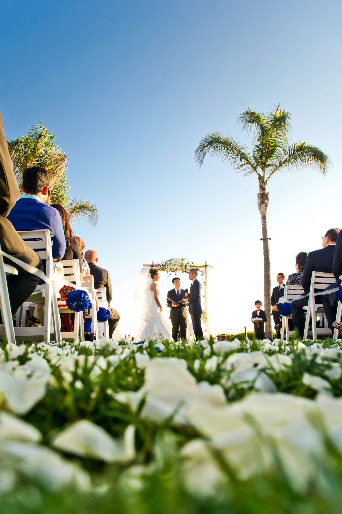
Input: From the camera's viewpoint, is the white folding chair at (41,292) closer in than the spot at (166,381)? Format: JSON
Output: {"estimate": false}
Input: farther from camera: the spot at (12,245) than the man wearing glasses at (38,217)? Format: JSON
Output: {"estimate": false}
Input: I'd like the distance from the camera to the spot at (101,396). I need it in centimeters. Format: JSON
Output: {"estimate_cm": 163.7}
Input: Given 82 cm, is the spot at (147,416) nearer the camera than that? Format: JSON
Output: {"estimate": false}
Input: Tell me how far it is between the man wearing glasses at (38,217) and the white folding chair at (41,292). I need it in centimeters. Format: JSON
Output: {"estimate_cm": 57.8}
